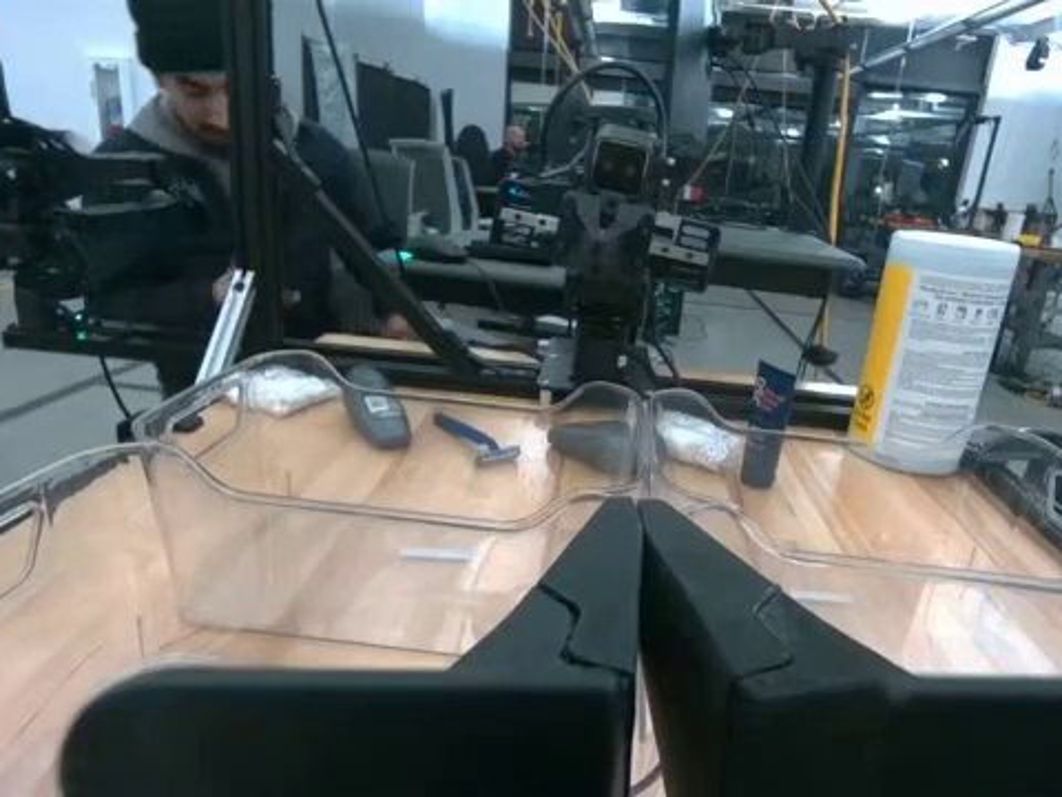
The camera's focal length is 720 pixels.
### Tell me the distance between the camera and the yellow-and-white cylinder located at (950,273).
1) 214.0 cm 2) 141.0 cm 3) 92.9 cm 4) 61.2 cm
4) 61.2 cm

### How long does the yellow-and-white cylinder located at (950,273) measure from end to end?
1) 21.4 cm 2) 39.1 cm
1) 21.4 cm

